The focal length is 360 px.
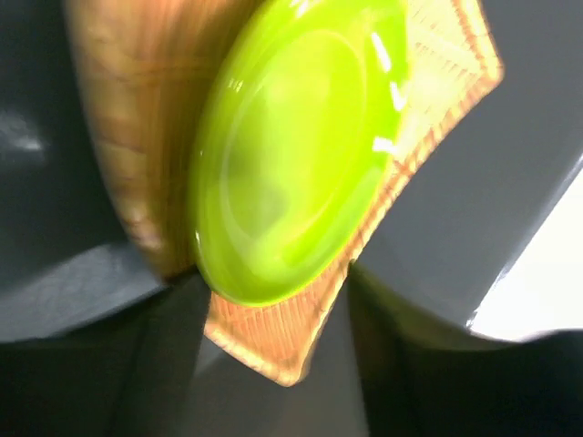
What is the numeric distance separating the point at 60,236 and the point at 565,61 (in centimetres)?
28.2

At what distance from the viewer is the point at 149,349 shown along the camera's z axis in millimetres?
73

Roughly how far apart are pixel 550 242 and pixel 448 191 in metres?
0.302

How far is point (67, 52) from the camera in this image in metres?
0.094

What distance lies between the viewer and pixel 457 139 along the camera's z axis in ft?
0.863

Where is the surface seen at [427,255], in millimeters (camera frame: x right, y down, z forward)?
(118, 29, 308)

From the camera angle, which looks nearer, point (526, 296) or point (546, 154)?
point (546, 154)

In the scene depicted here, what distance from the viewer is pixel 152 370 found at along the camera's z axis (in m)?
0.073

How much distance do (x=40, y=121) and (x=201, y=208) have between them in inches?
1.93

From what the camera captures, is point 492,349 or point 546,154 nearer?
point 492,349

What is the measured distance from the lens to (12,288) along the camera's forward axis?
0.113 meters

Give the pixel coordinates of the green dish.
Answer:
(291, 155)

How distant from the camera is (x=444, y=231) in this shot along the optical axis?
0.294 metres

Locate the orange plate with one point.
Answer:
[437,73]

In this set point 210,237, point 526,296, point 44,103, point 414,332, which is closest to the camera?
point 414,332

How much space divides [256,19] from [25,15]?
0.055 metres

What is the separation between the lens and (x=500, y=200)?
26.4 cm

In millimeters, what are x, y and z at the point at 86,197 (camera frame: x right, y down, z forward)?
(-68, -8, 118)

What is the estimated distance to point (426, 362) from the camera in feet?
0.152
